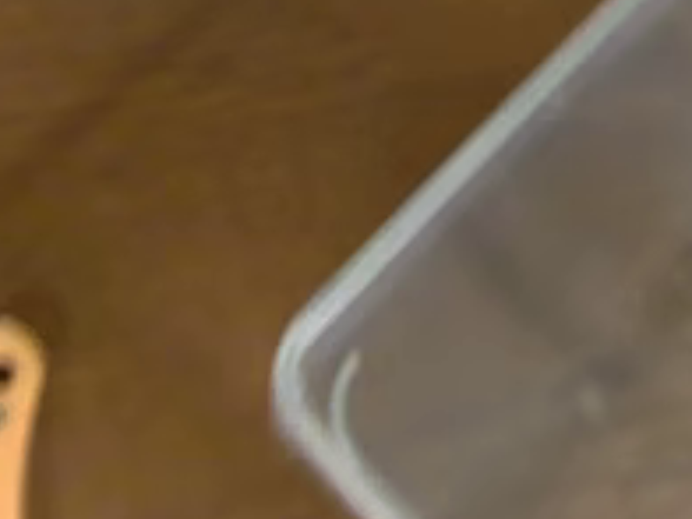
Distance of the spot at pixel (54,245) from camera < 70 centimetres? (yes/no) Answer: Yes.
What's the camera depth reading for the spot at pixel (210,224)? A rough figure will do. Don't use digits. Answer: Forty centimetres.
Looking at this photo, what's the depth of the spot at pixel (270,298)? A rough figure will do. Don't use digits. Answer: Forty centimetres.
